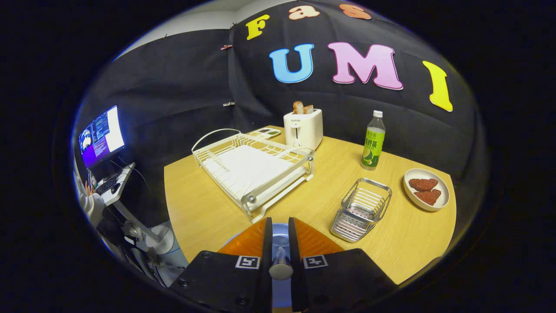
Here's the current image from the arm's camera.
> depth from camera for point [254, 73]
I need it in cm.
83.0 centimetres
> depth from camera for point [292, 181]
I need it in cm.
39.5 centimetres
> depth from camera for point [370, 154]
I need it in cm.
39.1 centimetres
> depth from camera for point [188, 75]
I need it in cm.
65.8 centimetres
